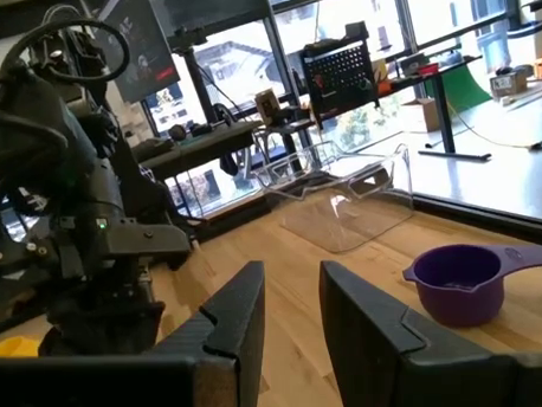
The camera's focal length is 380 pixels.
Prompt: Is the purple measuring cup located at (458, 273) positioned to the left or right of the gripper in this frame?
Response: right

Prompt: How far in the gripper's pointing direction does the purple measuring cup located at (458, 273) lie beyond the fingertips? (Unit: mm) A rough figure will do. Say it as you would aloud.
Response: two hundred twenty-five millimetres

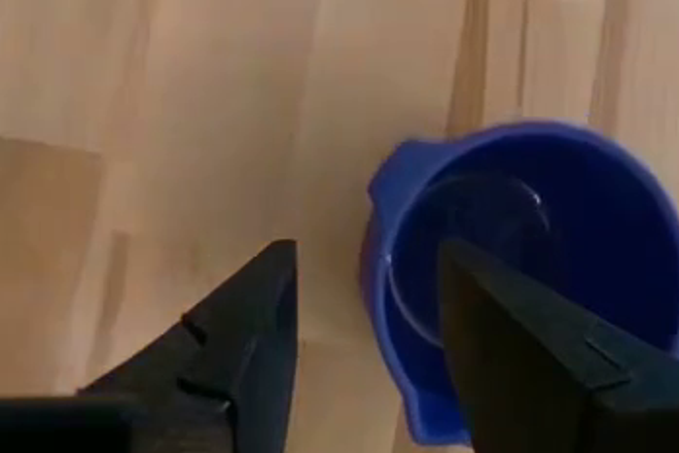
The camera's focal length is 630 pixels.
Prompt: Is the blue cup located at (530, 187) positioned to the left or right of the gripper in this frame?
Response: right

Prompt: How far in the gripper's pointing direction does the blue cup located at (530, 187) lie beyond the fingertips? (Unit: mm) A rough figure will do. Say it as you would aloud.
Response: seventy millimetres

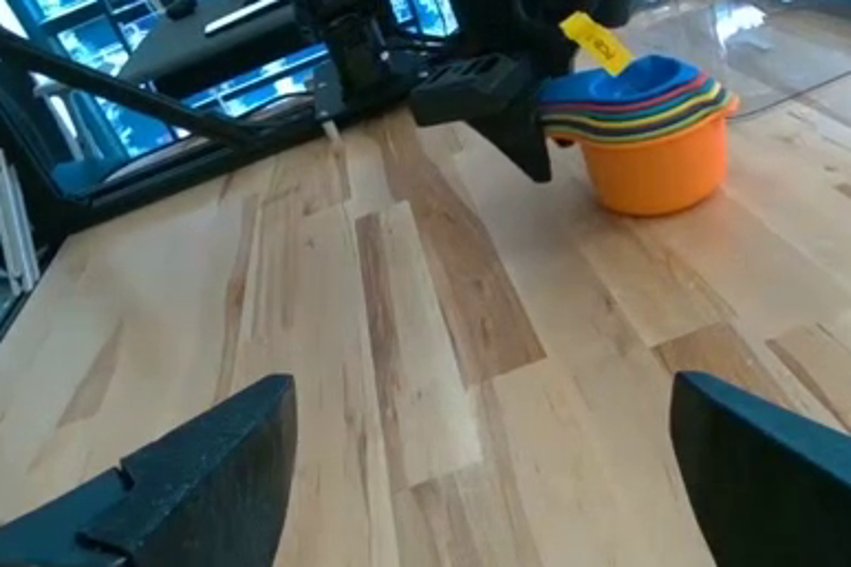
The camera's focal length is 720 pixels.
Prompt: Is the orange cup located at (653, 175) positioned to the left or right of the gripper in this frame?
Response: right

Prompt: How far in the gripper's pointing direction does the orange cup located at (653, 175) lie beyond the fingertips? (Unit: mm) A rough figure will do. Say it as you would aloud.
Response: two hundred ninety-seven millimetres

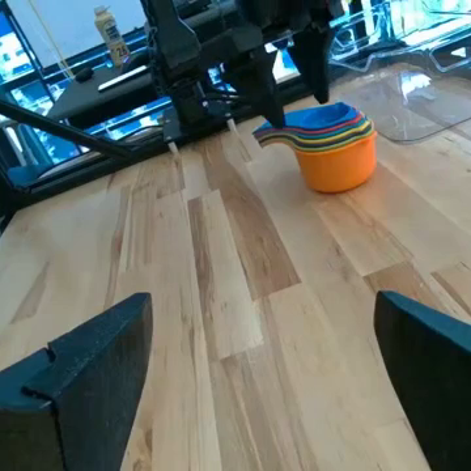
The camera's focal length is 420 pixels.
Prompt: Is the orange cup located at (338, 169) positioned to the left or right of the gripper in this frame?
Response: right

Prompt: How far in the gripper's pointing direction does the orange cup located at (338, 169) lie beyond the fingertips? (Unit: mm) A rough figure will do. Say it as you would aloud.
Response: three hundred twenty-two millimetres

